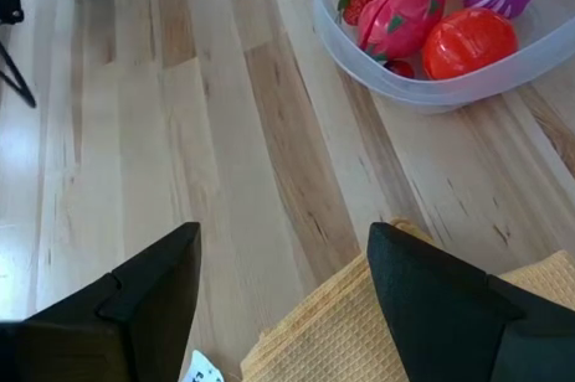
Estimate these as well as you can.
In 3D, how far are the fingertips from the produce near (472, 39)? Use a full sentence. The produce near (472, 39) lies roughly 22.1 centimeters from the fingertips.
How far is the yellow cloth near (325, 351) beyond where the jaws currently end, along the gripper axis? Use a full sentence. Only counting the approach direction, the yellow cloth is forward of the fingertip plane by 7.2 centimeters.
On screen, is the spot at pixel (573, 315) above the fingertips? No.
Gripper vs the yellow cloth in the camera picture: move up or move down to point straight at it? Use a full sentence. For pointing at the yellow cloth, the required shift in the wrist image is down.
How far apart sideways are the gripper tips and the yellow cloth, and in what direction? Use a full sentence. The sideways correction needed to align the end effector with the yellow cloth is 2.7 centimeters right.
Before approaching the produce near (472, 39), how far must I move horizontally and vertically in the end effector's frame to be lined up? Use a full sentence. Aligning the claw with the produce near (472, 39) in the gripper frame takes 12.8 centimeters right and 5.0 centimeters up.
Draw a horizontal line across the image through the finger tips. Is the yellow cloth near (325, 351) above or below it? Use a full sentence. In the image, the yellow cloth near (325, 351) is below the finger tips.
